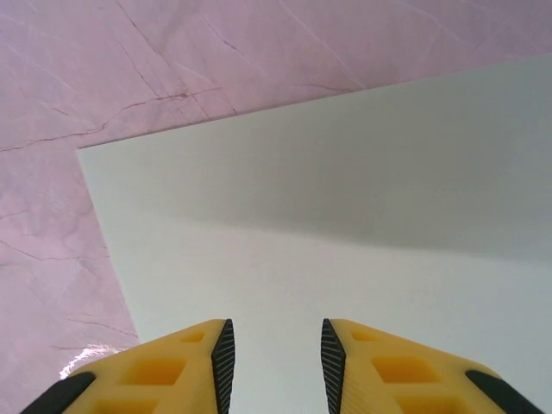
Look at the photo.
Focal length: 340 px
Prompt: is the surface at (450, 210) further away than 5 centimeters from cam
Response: yes

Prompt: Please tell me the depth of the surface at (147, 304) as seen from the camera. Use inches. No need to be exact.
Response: Somewhere near 6 inches.

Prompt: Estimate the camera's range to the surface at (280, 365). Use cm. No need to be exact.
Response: Depth: 15 centimeters.

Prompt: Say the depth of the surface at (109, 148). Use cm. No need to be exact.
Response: Looks like 13 centimeters.

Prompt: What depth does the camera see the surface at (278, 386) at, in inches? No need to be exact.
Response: I'd estimate 6 inches.

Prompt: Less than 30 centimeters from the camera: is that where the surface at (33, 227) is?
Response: yes

